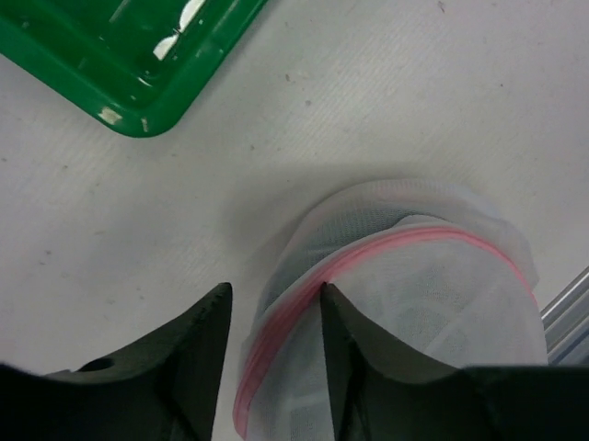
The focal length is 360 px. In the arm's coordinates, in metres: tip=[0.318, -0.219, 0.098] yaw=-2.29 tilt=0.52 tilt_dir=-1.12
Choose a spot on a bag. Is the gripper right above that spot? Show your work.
Bag: pixel (424, 256)
Spot straight below the gripper: (255, 212)
Error right in the picture ≈ 0.066 m
Error up in the picture ≈ 0.005 m (as if seen from straight overhead; perspective puts the point's pixel below the landing spot)
Picture right, in the arm's axes = (cos(yaw), sin(yaw)) = (cos(-2.29), sin(-2.29)) = (-0.659, -0.752)
Picture up, in the arm's axes = (-sin(yaw), cos(yaw)) = (0.752, -0.659)
Move = error right × picture right + error up × picture up = 0.066 × (-0.659, -0.752) + 0.005 × (0.752, -0.659) = (-0.040, -0.053) m
Target = tip + move = (0.318, -0.219) + (-0.040, -0.053) = (0.278, -0.272) m
Length of the move = √((-0.040)² + (-0.053)²) = 0.066 m
Lined up (within 0.02 m)? 0.066 ≥ 0.02, so no
